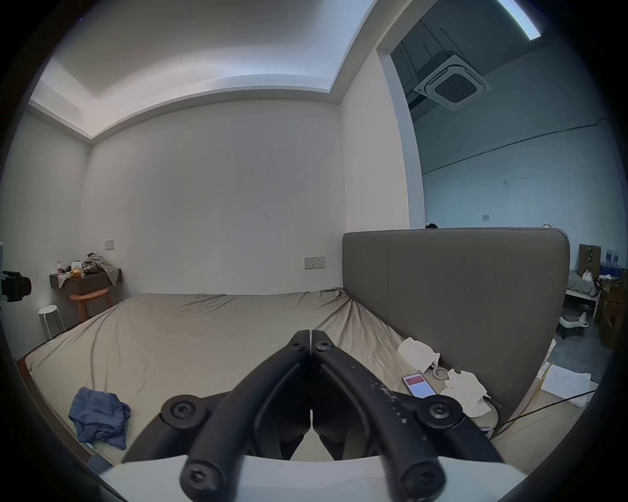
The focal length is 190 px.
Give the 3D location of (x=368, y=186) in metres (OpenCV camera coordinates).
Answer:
(0.367, -0.441, 1.176)

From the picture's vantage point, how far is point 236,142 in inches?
54.44

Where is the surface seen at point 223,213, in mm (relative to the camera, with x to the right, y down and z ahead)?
(-756, -316, 1415)

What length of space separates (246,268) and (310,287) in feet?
1.89

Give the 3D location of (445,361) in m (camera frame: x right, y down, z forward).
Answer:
(0.465, 0.391, 0.469)

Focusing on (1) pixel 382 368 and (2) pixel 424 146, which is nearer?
(1) pixel 382 368

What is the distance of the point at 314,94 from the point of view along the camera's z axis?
1.38 meters

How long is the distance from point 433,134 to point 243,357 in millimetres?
7030

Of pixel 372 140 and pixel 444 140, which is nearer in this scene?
pixel 372 140

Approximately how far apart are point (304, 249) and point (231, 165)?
3.199 feet

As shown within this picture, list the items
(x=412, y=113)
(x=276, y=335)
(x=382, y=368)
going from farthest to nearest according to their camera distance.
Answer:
1. (x=412, y=113)
2. (x=276, y=335)
3. (x=382, y=368)

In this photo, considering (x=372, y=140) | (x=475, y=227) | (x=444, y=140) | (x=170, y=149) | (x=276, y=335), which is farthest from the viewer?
(x=444, y=140)

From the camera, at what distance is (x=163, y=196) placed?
1280 millimetres

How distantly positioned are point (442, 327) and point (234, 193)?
1625 millimetres

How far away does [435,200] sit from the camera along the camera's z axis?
4.89 metres

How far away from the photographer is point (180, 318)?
928 millimetres

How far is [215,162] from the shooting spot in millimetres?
1362

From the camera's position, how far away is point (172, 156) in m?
1.26

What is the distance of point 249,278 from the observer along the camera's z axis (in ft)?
4.89

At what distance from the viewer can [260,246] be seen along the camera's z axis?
1.49 metres

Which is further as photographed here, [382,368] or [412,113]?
[412,113]

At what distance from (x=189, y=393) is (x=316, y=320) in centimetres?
75.5

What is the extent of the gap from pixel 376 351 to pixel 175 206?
1.82 meters
